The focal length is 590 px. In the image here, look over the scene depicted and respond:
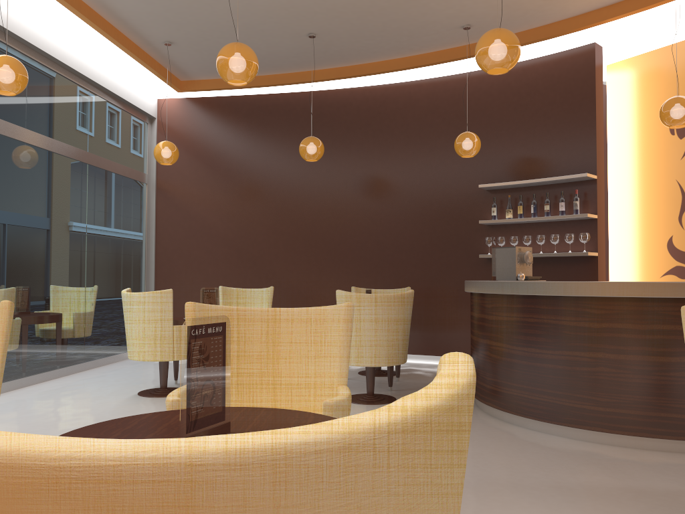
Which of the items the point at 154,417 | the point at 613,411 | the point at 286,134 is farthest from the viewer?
the point at 286,134

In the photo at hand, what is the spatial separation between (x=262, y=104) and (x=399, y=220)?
2669 mm

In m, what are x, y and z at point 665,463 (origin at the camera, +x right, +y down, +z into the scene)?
(1.96, 1.25, 3.60)

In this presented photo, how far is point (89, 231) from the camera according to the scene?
23.8 ft

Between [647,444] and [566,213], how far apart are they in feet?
11.6

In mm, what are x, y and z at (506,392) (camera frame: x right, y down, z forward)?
(1266, 1044, 4573)

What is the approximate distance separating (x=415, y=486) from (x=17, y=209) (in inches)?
250

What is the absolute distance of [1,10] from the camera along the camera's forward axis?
562cm

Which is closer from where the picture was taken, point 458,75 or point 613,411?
point 613,411

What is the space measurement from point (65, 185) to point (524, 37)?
555cm

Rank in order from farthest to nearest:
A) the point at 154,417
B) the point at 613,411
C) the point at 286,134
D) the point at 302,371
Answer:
the point at 286,134
the point at 613,411
the point at 302,371
the point at 154,417

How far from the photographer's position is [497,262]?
6.10m

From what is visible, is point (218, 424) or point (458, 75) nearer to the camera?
point (218, 424)

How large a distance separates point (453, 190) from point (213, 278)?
3.66 meters

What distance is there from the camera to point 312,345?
8.60 feet

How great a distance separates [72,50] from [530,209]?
5653 millimetres

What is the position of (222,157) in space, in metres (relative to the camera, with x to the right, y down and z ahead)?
(-1.77, -1.46, 8.73)

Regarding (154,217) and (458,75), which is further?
(154,217)

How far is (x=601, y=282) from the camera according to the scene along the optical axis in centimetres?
397

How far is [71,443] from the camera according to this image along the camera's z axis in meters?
0.48

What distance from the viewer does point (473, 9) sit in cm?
635

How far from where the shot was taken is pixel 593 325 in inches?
159

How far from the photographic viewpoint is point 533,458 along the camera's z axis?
371 cm
